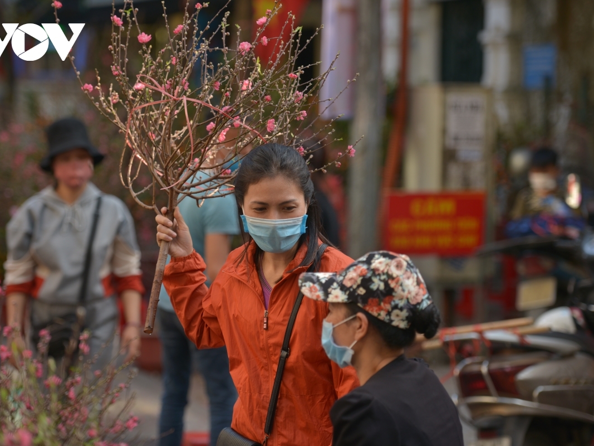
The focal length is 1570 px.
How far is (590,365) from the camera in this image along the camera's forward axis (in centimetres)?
803

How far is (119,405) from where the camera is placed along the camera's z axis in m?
11.4

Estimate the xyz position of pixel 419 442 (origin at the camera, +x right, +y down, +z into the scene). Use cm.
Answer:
(29, 52, 374)

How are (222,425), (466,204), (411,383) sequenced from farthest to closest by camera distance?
(466,204), (222,425), (411,383)

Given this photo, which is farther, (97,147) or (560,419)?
(97,147)

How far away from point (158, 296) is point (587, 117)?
46.3 feet

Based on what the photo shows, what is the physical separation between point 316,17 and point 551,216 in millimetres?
15039

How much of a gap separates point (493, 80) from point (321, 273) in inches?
775

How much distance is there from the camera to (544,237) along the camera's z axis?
962 centimetres

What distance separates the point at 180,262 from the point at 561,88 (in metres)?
14.9

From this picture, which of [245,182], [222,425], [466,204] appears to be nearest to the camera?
[245,182]

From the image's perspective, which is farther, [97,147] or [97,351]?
[97,147]

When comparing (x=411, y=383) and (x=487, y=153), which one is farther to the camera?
(x=487, y=153)

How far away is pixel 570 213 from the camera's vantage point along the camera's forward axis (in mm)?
11906

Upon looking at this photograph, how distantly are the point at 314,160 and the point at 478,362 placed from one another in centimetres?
135

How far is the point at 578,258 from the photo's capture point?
8.85 m

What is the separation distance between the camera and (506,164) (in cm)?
1730

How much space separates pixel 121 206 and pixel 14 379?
2880 mm

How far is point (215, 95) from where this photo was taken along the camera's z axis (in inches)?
351

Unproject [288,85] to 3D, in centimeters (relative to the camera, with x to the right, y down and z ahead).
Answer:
(-3, -44, 500)

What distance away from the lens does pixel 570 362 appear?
7.98 metres

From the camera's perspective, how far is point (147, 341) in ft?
44.4

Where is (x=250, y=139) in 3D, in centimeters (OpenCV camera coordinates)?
(-15, -27, 506)
